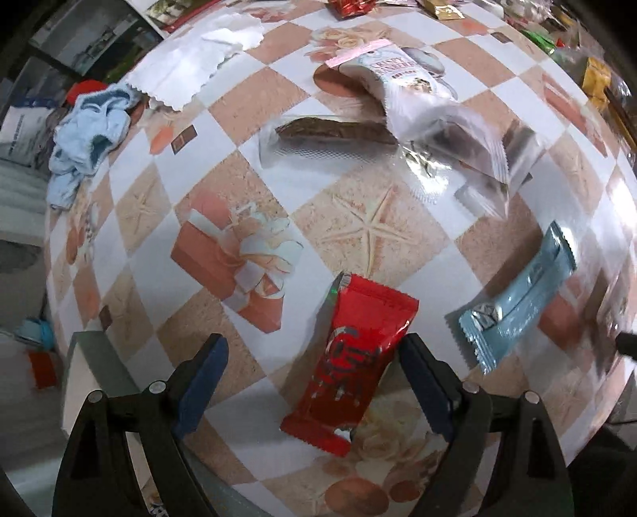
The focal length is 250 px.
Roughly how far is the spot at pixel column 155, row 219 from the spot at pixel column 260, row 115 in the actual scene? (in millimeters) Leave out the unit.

122

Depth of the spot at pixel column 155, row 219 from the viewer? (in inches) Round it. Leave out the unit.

7

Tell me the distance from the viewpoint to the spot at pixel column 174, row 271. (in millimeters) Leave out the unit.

165

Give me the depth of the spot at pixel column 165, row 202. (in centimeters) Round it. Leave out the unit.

17

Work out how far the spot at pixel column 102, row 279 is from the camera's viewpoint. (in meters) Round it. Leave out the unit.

0.19

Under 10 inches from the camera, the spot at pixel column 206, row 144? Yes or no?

yes

